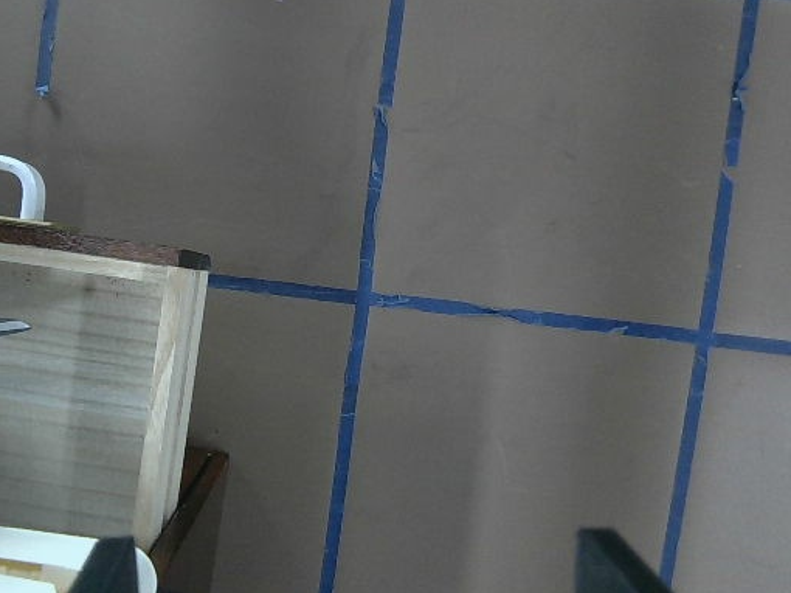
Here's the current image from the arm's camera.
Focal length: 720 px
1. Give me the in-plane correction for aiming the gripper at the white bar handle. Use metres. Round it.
left by 0.15; up by 0.09
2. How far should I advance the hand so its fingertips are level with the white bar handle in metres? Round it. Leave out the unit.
0.21
